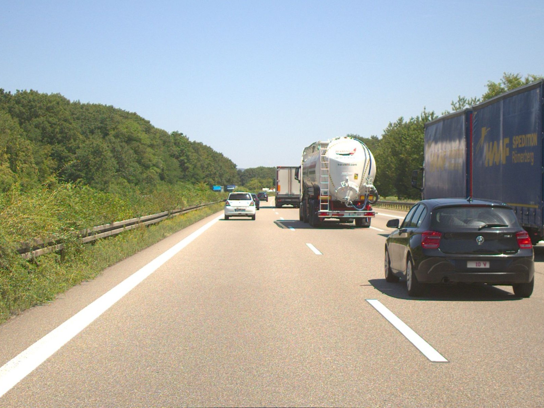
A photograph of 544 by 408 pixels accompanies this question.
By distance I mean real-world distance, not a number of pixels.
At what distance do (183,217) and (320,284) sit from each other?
30930 millimetres

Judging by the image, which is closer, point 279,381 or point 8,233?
point 279,381

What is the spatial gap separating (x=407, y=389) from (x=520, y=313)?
6059mm

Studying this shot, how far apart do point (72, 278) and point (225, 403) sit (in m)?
10.2

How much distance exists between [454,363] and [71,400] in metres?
3.64

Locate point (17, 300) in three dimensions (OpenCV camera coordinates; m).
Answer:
(-3.24, 1.22, 14.77)

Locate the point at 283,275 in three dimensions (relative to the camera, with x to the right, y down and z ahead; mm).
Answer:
(210, 1277, 21021)

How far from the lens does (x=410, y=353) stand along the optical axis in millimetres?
11085

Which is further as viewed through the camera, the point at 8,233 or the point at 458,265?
the point at 458,265

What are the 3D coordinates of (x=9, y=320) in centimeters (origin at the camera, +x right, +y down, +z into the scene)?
(-314, 138, 1389)

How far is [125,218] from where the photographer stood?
2907 centimetres

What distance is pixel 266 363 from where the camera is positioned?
10357 mm

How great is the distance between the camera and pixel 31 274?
15.7 m

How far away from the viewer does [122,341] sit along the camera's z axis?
38.7 feet

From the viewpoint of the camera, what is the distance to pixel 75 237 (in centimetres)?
2057

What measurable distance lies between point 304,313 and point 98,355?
14.1ft

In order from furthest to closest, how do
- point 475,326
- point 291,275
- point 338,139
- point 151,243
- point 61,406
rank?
point 338,139 > point 151,243 > point 291,275 > point 475,326 > point 61,406

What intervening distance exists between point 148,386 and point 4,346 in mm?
2653

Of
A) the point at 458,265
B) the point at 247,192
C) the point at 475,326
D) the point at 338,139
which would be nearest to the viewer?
the point at 475,326

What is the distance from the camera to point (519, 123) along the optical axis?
1131 inches

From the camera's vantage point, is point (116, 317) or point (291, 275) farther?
point (291, 275)

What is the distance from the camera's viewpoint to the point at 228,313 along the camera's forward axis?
573 inches

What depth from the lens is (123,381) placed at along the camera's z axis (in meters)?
9.41
